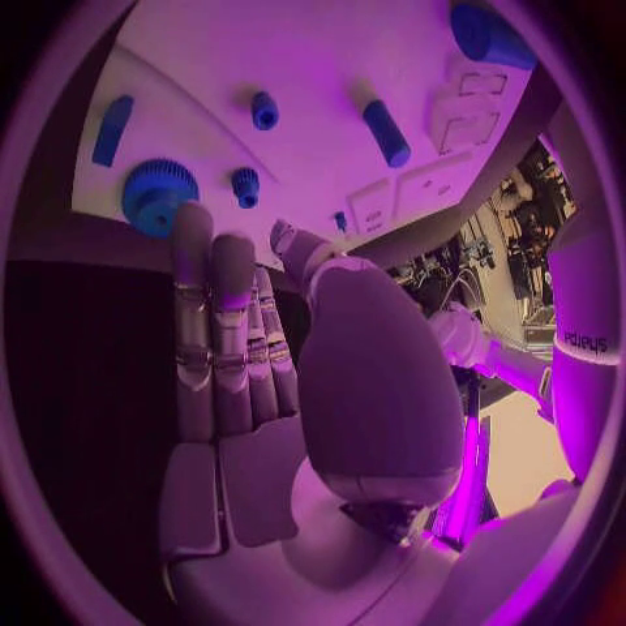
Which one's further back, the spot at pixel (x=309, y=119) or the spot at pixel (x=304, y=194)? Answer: The spot at pixel (x=304, y=194).
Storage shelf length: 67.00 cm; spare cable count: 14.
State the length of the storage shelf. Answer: The storage shelf is 67.00 cm long.
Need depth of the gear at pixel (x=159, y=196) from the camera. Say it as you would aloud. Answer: Eighty-five millimetres.
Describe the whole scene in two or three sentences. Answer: A robotic hand with jointed fingers reaches toward a pale board holding several blue parts, including toothed gears and cylindrical pegs. Purple light tints most of the view, which is framed by a dark circular lens edge. On the right are other robot parts and a cluttered background area.
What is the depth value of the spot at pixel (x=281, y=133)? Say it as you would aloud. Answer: Ninety-six millimetres.
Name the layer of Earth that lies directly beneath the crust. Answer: The mantle lies directly beneath Earth's crust.
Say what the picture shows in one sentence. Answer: The picture shows a robotic hand near a pale panel with blue gears and pegs on it, seen through a wide-angle lens under purple light.
